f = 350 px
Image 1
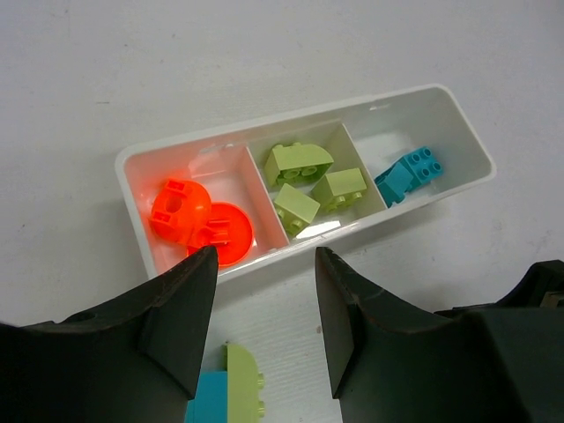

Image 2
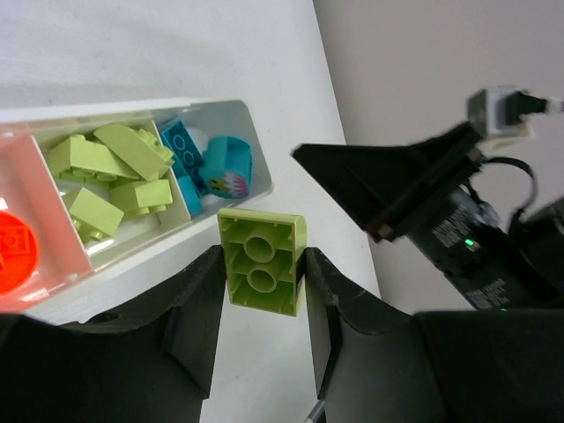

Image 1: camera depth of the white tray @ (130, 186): 205mm
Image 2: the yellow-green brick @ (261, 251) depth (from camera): 140mm
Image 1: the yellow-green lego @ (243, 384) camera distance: 208mm
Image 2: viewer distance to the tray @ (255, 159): 349mm
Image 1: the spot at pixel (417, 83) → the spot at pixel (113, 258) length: 357mm
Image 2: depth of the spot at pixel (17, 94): 225mm
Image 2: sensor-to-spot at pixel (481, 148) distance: 241mm
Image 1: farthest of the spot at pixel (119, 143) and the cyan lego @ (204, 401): the spot at pixel (119, 143)
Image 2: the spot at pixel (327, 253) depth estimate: 557mm
